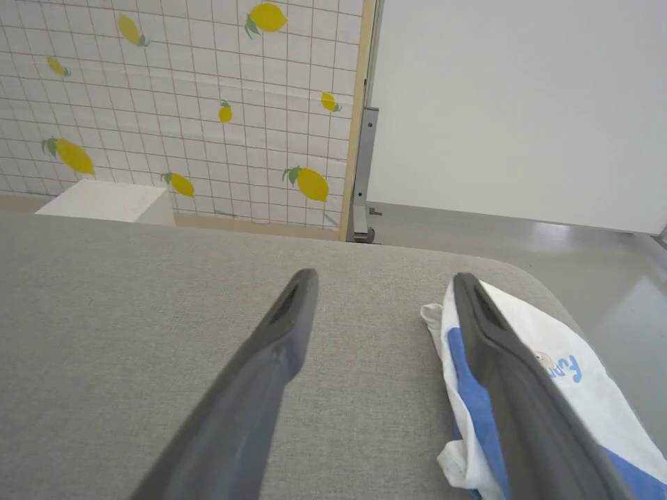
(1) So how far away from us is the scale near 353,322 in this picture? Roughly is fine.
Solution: no scale in this image
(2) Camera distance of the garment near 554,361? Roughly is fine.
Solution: ~11 inches
